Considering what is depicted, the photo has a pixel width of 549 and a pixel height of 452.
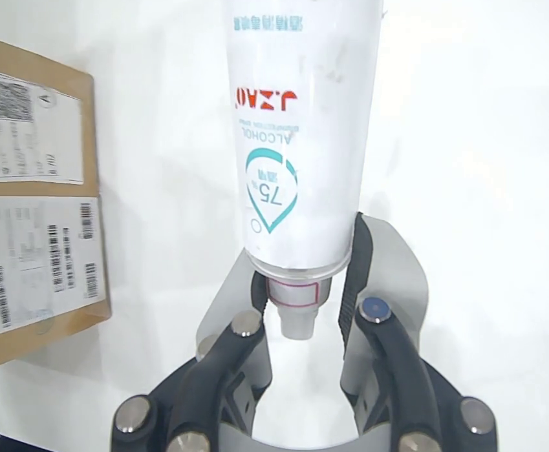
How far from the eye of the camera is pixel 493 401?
0.20 metres

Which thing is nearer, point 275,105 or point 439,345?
point 275,105

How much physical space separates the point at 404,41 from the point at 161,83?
0.655ft

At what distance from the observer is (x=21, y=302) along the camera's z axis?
25.5 cm

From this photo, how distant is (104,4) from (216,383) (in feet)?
1.15

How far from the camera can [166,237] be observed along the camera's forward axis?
0.30 meters

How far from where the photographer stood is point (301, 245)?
0.304 feet

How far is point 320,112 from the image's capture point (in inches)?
2.93

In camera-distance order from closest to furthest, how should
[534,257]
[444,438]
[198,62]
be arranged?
[444,438], [534,257], [198,62]

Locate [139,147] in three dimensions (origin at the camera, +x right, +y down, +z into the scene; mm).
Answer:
(-121, -69, 295)

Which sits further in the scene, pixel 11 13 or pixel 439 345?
pixel 11 13

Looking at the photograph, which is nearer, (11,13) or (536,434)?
(536,434)

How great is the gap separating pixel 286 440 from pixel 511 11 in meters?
0.37

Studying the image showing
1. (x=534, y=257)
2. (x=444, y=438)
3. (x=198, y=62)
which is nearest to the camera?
(x=444, y=438)

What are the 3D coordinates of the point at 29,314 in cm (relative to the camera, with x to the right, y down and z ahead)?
(-18.8, 6.8, 26.0)

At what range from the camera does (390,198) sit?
8.44 inches

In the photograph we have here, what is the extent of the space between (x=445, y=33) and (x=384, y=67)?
4.4 centimetres

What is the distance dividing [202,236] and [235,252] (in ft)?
0.11

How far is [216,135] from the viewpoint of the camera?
0.26 m

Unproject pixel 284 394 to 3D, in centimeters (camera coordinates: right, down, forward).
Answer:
(0.8, 14.5, 26.7)

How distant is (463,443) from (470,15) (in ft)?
0.77

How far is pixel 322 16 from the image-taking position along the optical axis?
0.07 metres

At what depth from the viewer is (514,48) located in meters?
0.17
